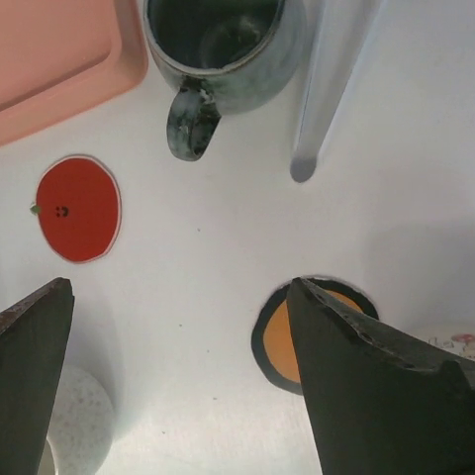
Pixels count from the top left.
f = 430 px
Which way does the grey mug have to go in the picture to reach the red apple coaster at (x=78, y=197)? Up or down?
down
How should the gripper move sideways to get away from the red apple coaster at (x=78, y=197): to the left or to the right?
right
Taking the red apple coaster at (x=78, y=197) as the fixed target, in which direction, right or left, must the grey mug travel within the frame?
left
